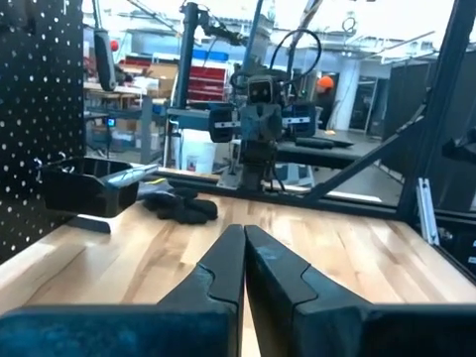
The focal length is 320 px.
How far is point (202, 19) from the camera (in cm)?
121.9
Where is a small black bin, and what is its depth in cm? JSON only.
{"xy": [78, 193], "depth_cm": 40.3}
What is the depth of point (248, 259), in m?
0.088
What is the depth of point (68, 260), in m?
0.444
